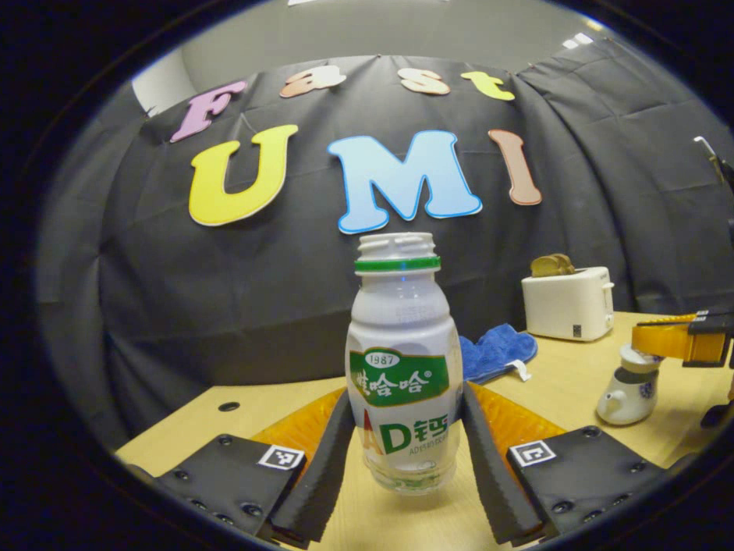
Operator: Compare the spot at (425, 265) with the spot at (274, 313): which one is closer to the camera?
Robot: spot at (425, 265)
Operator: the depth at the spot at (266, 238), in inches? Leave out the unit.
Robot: 23.2
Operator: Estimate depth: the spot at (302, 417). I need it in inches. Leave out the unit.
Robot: 3.9
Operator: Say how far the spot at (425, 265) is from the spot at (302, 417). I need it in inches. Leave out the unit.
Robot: 3.9
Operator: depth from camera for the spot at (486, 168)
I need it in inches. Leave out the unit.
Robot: 24.0
